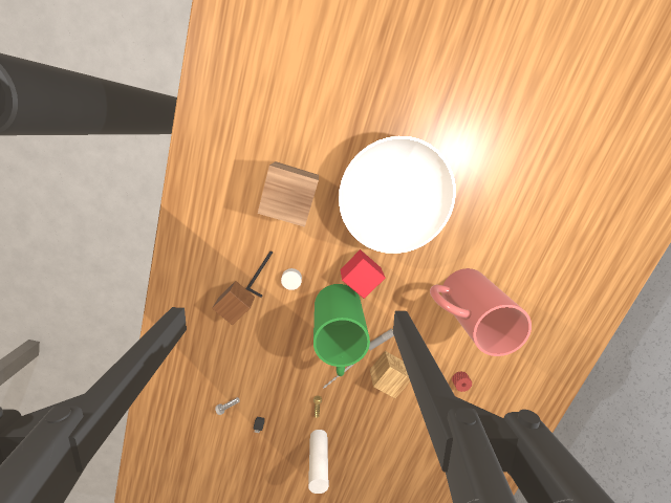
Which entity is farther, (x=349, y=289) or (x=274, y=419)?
(x=274, y=419)

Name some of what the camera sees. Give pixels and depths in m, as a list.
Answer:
- bowl (396,194): 0.446 m
- mug (340,335): 0.475 m
- block (362,274): 0.440 m
- hex key (257,274): 0.472 m
- cap (291,279): 0.469 m
- cube (288,193): 0.389 m

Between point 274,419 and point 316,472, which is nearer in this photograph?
point 316,472

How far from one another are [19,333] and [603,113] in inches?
76.33

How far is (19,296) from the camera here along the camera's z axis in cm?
136.7

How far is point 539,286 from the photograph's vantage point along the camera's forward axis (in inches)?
19.69

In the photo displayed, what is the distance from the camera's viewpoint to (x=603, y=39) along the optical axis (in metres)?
0.403

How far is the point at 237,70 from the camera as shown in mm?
398

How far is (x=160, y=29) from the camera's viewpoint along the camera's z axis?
43.59 inches

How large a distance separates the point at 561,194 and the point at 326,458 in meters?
0.492

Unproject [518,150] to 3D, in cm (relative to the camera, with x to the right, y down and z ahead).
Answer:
(22.7, -12.5, 43.9)

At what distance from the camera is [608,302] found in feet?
1.683

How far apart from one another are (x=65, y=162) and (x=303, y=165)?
120.6cm

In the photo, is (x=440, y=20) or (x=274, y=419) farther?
(x=274, y=419)

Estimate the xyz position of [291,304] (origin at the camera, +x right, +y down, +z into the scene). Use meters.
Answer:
(-0.061, 0.074, 0.493)

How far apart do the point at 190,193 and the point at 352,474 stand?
1.707ft

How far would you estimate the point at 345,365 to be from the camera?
0.416 m

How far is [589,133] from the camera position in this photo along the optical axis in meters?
0.436
